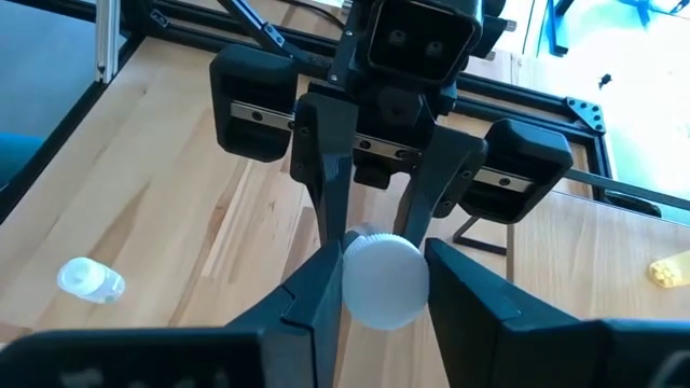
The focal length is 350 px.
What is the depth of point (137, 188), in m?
0.42
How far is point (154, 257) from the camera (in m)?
0.39
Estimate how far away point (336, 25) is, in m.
0.60
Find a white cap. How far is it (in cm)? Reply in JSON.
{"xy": [384, 268], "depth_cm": 9.8}
